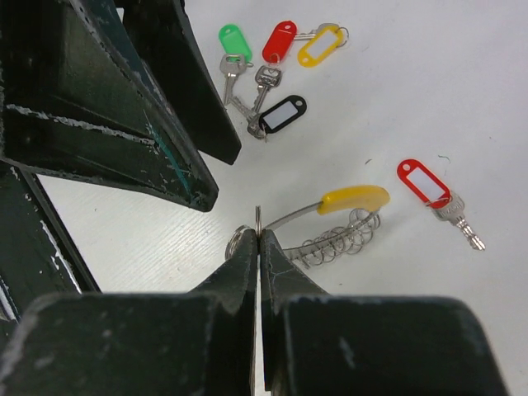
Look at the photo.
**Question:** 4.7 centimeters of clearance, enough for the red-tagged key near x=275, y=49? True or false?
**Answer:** true

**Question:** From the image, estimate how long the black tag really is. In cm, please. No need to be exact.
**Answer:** 5 centimeters

